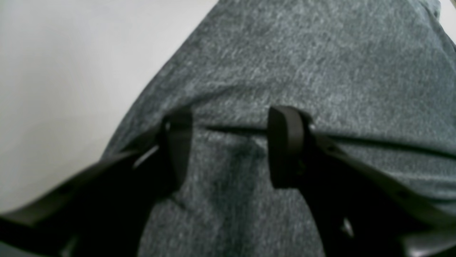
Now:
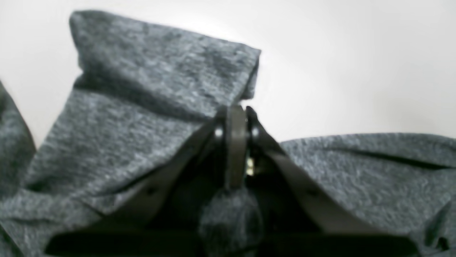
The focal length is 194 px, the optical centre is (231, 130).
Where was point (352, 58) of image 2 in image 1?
out of view
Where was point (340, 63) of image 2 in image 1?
out of view
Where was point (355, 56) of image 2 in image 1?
out of view
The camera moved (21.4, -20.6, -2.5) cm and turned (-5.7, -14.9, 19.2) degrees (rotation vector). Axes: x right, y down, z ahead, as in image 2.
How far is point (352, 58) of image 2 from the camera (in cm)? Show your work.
Match in image 1: out of view, so can't triangulate
Depth by eye ≈ 15.3 cm
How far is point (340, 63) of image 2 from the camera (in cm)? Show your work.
Match in image 1: out of view, so can't triangulate
Depth by eye ≈ 15.4 cm
